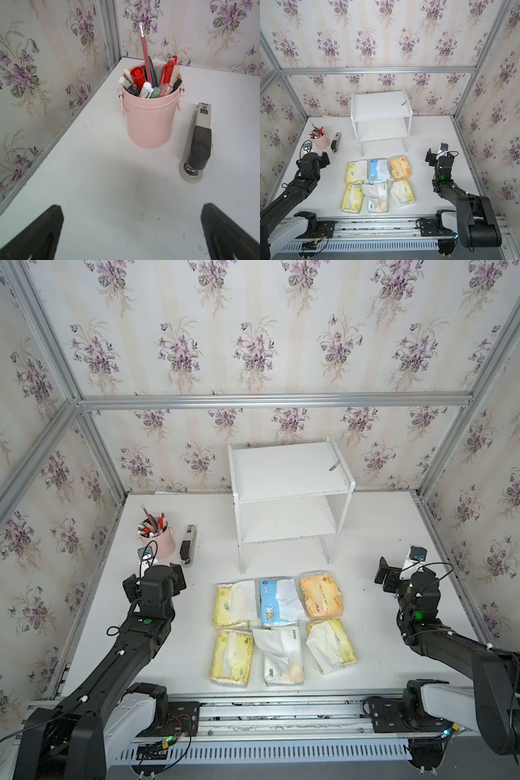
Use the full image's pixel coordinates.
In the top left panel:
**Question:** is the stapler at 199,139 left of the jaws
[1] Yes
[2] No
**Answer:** 2

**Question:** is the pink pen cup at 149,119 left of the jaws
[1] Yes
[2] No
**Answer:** 2

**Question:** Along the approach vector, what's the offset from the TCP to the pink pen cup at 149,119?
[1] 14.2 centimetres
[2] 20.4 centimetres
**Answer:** 1

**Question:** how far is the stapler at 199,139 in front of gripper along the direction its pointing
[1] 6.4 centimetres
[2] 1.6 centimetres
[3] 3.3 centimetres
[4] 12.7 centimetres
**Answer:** 4

